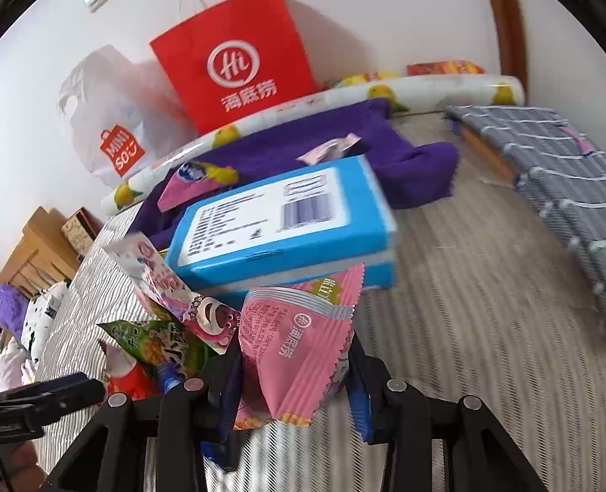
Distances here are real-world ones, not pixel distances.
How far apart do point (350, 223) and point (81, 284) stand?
17.99 inches

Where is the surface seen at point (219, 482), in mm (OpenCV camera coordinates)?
(-50, 142, 103)

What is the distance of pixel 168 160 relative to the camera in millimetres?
398

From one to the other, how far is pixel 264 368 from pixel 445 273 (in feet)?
0.47

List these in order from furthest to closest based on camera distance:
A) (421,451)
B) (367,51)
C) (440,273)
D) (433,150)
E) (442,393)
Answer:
(367,51)
(433,150)
(440,273)
(442,393)
(421,451)

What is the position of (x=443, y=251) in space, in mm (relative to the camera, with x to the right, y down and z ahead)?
(105, 2, 175)

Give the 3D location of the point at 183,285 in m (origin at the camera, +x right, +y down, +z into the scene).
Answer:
(-0.065, 0.021, 0.131)

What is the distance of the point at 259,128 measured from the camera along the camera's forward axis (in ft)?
1.22

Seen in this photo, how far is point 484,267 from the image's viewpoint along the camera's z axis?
0.15 meters

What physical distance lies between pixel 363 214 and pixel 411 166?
93 millimetres

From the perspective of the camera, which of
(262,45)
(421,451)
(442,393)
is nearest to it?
(421,451)

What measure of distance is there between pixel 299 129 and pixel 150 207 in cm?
23.9

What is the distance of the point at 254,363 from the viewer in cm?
8.1

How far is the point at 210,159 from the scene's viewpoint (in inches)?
15.25

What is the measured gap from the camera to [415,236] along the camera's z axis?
0.19 m

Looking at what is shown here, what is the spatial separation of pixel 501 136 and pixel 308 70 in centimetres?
30.5

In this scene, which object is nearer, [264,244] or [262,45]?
[264,244]

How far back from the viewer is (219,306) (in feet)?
0.43

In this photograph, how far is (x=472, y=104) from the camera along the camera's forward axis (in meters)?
0.33

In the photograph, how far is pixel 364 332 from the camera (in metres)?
0.15

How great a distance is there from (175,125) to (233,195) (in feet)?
1.14

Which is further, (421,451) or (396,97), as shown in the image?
(396,97)

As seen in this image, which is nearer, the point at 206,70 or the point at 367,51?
the point at 206,70
